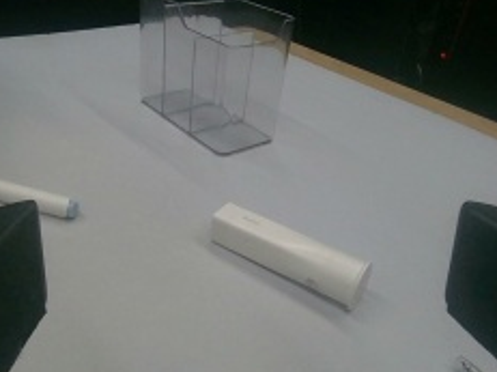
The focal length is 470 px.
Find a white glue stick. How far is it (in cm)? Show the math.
Pixel: (289, 252)
Endpoints: (213, 222), (365, 289)
Size in the image = √((365 − 213)² + (289 − 222)²) = 166 px
True size ≈ 8.8 cm
Distance = focal length × true size / size in the image = 470 × 8.8 / 166 = 24.9 cm
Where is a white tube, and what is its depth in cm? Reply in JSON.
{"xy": [57, 207], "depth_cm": 27.9}
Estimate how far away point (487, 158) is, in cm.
40.2
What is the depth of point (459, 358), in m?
0.221
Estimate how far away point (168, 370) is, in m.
0.202
